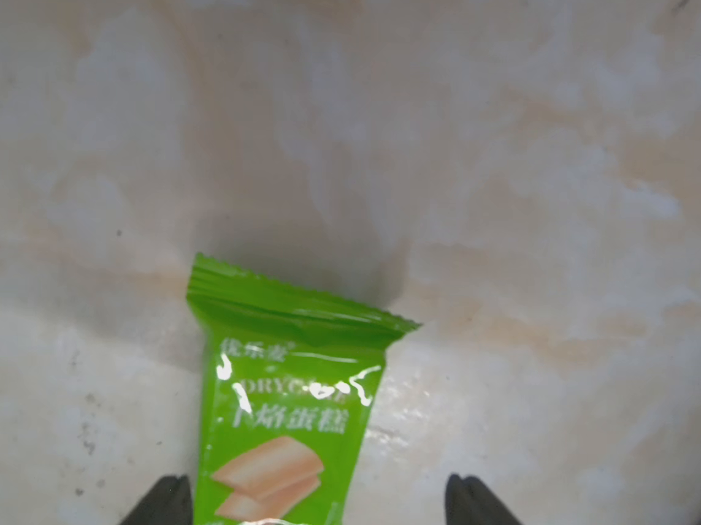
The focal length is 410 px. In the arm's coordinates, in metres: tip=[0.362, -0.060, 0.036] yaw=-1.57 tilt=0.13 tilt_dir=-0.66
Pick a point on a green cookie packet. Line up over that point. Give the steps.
Green cookie packet: pixel (294, 357)
Spot straight below the gripper: (295, 440)
Error right in the image ≈ 0.000 m
Error up in the image ≈ 0.023 m
Image right, in the arm's axes = (cos(yaw), sin(yaw)) = (cos(-1.57), sin(-1.57)) = (0.001, -1.000)
Image up, in the arm's axes = (-sin(yaw), cos(yaw)) = (1.000, 0.001)
Move = error right × image right + error up × image up = 0.000 × (0.001, -1.000) + 0.023 × (1.000, 0.001) = (0.023, 0.000) m
Target = tip + move = (0.362, -0.060) + (0.023, 0.000) = (0.385, -0.060) m
Distance to move = √(0.023² + 0.000²) = 0.023 m
Lined up before the move (within 0.02 m)? 0.023 ≥ 0.02, so no
